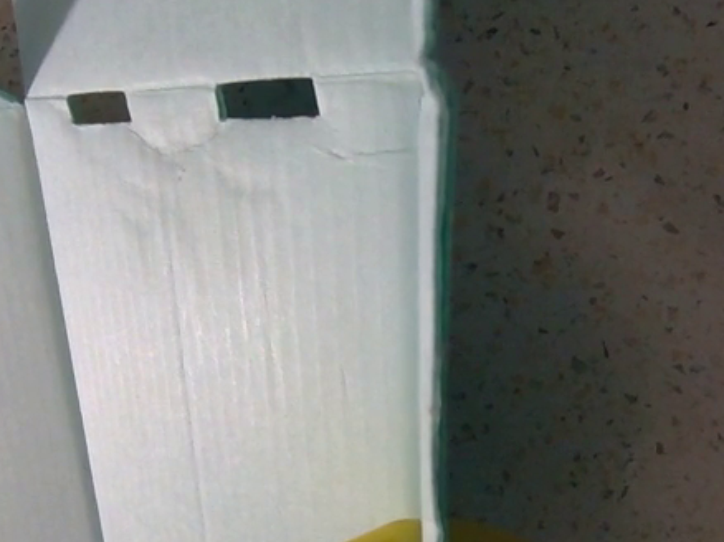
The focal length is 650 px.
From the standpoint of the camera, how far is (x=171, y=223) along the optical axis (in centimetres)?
11.9

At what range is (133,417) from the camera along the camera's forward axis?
5.21 inches

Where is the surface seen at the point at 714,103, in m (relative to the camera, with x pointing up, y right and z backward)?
(0.040, 0.083, -0.147)

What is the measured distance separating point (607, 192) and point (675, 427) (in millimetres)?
59

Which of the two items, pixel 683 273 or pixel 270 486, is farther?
pixel 683 273

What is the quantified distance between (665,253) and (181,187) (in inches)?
4.28

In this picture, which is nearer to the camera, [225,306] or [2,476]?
[225,306]

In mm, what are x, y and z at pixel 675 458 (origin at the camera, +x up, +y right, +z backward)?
(-45, 75, -146)

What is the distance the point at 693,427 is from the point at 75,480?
0.14 metres

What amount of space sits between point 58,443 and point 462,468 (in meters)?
0.09

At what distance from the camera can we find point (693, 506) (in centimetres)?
14.4

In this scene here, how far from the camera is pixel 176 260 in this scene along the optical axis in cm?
12.0

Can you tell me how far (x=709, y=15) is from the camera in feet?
0.49

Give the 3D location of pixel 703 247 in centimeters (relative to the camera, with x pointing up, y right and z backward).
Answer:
(0.6, 8.1, -14.6)

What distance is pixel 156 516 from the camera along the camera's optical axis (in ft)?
0.45

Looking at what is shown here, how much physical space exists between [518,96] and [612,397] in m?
0.08

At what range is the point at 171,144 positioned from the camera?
0.12 metres

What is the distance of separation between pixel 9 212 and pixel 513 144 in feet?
0.37

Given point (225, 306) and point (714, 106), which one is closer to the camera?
point (225, 306)

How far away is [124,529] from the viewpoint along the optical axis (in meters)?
0.14

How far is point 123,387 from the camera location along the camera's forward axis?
13.2 centimetres
